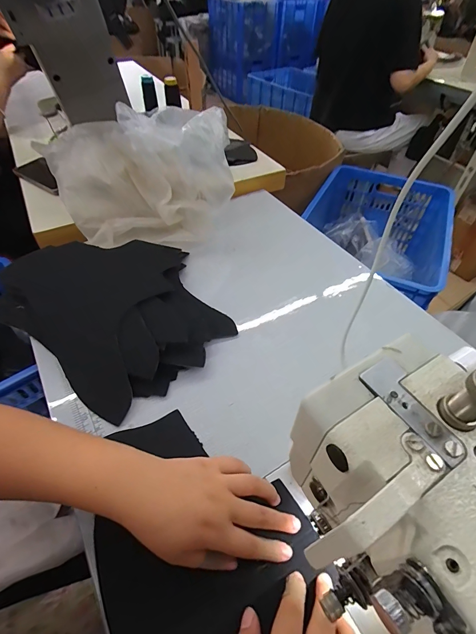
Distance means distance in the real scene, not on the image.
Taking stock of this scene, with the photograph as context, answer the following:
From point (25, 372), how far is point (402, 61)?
5.916ft

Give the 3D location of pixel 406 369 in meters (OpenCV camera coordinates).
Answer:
(0.090, 0.028, 0.175)

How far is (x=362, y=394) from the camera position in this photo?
16.5 centimetres

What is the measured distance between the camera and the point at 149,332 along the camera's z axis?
0.422 m

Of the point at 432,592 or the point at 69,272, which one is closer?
the point at 432,592

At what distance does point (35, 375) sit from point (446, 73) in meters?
2.024

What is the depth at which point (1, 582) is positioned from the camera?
378 mm

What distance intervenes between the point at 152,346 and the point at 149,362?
20mm

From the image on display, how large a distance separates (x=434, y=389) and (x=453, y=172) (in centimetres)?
200.5

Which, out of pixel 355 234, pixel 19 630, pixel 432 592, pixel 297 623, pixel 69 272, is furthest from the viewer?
pixel 355 234

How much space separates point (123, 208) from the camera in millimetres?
606

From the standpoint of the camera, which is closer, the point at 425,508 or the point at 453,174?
the point at 425,508

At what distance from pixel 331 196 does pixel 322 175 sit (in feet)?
0.275

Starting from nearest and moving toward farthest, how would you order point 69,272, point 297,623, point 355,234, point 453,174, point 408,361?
1. point 408,361
2. point 297,623
3. point 69,272
4. point 355,234
5. point 453,174

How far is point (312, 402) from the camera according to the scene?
164 mm

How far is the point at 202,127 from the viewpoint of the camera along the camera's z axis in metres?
0.570

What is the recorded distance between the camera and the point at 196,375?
432mm

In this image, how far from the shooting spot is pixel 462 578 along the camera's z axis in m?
0.118

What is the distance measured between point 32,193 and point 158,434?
1.961 ft

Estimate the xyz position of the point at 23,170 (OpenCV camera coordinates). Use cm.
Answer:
(-49.0, -33.6, 74.5)

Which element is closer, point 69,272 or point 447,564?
point 447,564

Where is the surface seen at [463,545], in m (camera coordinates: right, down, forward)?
(0.086, 0.087, 0.124)

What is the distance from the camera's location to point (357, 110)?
4.952ft
